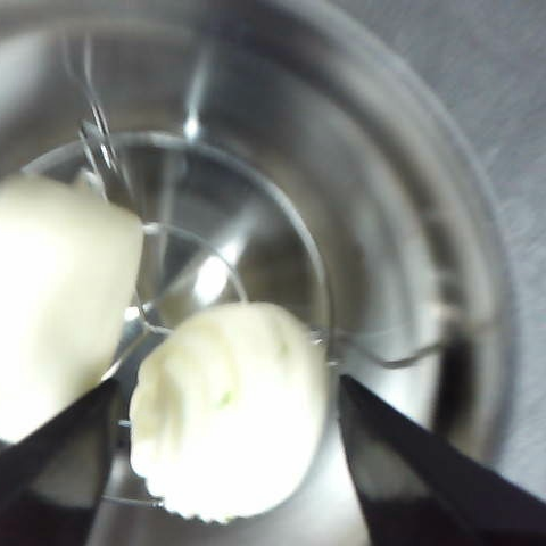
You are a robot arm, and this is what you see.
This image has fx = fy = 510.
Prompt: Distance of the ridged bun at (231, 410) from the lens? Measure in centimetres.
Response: The depth is 11.7 cm.

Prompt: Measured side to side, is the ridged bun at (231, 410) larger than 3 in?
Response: no

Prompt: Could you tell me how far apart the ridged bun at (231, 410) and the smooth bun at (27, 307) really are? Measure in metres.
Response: roughly 0.050 m

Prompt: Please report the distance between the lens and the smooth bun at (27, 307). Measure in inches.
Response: It's about 4.3 in away.

